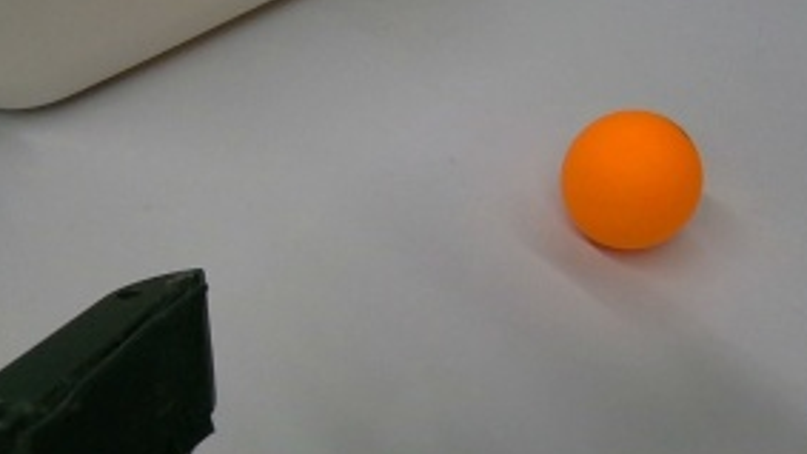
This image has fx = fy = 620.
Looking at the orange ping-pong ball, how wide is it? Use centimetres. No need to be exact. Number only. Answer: 4
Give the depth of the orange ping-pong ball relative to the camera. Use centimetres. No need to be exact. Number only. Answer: 17
